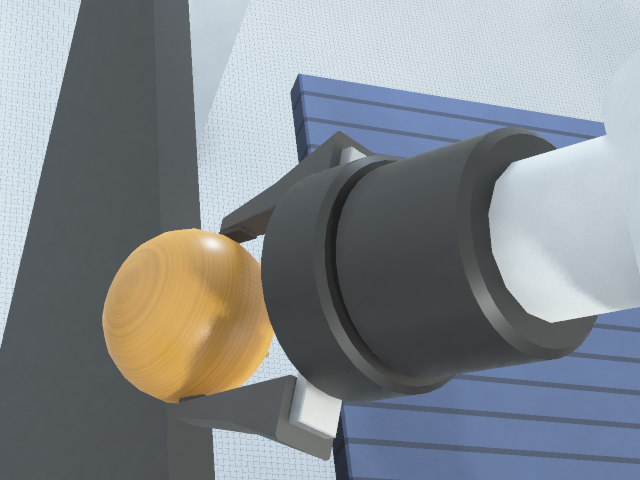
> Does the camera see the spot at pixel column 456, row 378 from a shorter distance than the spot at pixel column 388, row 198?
no
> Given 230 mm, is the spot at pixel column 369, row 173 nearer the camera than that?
no
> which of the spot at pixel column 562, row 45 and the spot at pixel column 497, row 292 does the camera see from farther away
the spot at pixel column 562, row 45
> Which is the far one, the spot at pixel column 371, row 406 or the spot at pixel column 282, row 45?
the spot at pixel column 282, row 45
